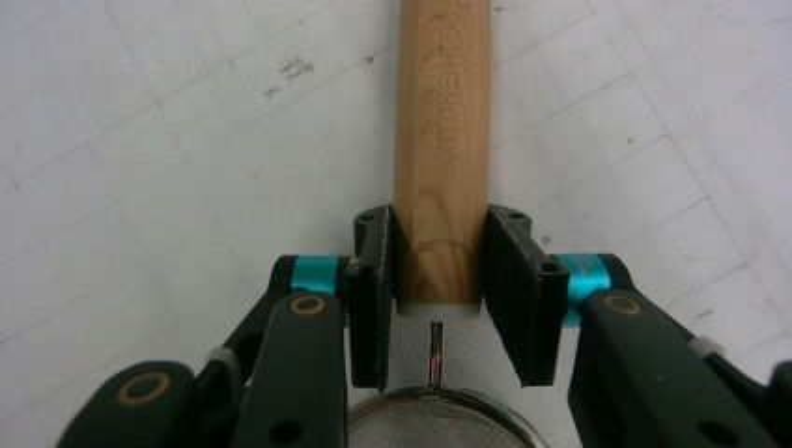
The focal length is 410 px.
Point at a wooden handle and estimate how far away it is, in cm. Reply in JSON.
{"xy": [441, 176], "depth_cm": 8.1}
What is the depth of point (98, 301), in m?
0.114
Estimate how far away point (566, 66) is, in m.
0.110
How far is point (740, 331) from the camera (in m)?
0.104
